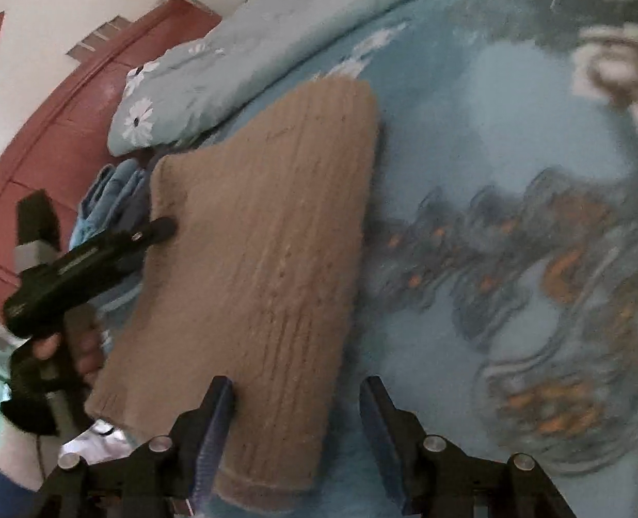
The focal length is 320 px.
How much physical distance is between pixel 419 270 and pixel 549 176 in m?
0.075

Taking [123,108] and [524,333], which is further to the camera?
[123,108]

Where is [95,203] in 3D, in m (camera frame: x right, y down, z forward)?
(-0.322, -0.094, 0.376)

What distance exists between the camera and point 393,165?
0.608 ft

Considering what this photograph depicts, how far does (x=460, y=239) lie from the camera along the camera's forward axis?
12.6 cm

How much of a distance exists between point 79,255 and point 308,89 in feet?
0.659

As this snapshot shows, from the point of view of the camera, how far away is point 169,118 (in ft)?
2.397

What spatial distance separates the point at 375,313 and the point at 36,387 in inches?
10.27

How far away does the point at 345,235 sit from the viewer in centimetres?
15.0

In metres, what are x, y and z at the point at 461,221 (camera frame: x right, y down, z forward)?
(0.063, -0.018, 0.131)

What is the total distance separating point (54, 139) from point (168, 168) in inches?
37.96

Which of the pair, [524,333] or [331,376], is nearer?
[524,333]

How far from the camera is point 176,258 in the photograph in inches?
8.66

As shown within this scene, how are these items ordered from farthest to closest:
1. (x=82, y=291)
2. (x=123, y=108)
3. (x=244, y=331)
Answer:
(x=123, y=108) → (x=82, y=291) → (x=244, y=331)

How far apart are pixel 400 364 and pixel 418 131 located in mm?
145

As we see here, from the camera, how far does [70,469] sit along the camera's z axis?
49 millimetres

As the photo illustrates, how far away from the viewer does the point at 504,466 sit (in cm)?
6.2

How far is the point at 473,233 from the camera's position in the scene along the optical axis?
12.3cm

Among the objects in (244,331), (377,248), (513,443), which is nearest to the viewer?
(513,443)

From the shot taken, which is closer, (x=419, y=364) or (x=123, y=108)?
(x=419, y=364)

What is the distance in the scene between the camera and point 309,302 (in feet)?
0.439

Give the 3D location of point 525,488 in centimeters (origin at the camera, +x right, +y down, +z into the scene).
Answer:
(5.2, 5.1, 4.8)

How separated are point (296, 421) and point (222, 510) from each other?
0.310 feet
